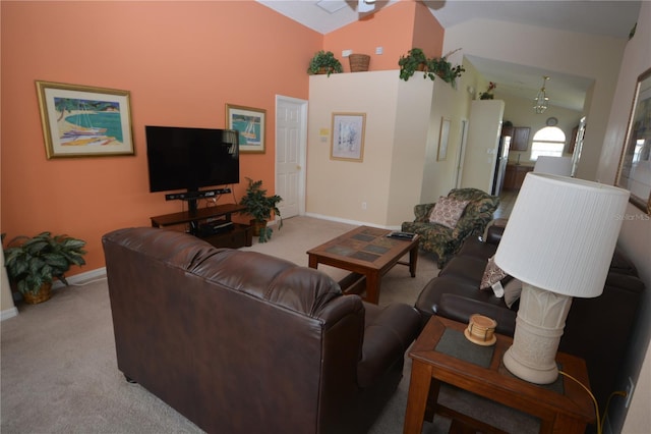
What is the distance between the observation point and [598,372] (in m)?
1.64

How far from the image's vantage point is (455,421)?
164cm

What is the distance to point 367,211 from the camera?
573 cm

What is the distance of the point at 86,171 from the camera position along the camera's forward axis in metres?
3.21

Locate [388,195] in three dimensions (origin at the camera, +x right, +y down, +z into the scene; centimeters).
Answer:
(100, -35, 549)

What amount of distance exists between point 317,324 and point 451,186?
7020mm

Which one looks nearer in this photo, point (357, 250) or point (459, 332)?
point (459, 332)

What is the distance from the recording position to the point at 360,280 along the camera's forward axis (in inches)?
124

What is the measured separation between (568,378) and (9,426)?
2514mm

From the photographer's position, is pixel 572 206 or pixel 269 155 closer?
pixel 572 206

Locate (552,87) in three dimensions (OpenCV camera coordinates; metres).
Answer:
(4.80, -2.74, 7.27)

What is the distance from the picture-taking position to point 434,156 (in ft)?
19.2

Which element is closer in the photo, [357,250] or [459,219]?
[357,250]

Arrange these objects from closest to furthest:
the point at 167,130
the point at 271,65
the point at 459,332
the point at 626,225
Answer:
the point at 459,332 < the point at 626,225 < the point at 167,130 < the point at 271,65

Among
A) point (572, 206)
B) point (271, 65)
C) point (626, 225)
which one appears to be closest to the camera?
point (572, 206)

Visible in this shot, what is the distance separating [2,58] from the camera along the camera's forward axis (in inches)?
101

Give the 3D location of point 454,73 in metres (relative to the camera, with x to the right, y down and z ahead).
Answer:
(2.05, -2.27, 5.48)

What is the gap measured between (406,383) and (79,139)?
3.35 meters

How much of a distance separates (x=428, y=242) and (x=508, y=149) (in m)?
8.18

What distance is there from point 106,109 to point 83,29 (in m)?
0.67

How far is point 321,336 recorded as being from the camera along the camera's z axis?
1.06 meters

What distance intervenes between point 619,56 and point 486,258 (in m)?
4.33

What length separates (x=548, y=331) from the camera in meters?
1.20
